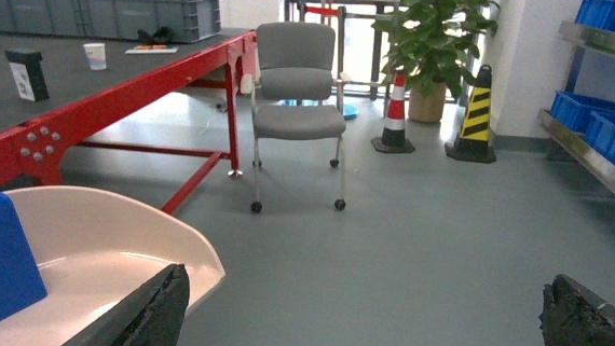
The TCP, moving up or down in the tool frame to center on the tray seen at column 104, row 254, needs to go 5.6 inches down.
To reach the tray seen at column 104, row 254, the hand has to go left.
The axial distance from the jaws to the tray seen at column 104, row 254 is 7.1 inches.
